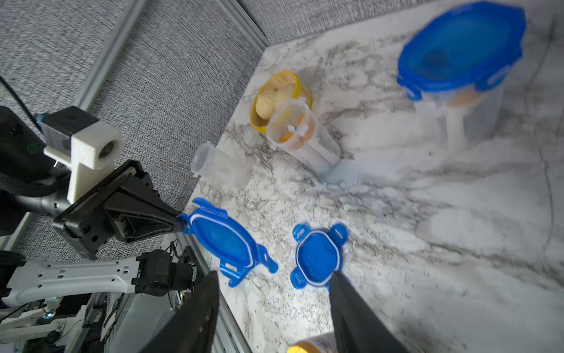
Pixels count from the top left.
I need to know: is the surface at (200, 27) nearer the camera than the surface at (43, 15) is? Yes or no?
no
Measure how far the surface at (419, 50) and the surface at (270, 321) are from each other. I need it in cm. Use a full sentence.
The distance of the surface at (419, 50) from the surface at (270, 321) is about 43.6 centimeters.
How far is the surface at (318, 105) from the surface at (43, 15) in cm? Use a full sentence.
A straight line from the surface at (318, 105) to the surface at (43, 15) would be 72.8 centimeters long.
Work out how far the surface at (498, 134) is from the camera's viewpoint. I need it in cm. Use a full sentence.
As far as I can tell, the surface at (498, 134) is 25.0 centimeters from the camera.
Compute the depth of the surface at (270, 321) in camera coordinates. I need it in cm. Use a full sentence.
As far as I can tell, the surface at (270, 321) is 36.1 centimeters from the camera.
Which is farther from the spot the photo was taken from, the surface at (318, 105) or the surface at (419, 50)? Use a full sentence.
Of the surface at (318, 105) and the surface at (419, 50), the more distant from the viewpoint is the surface at (318, 105).
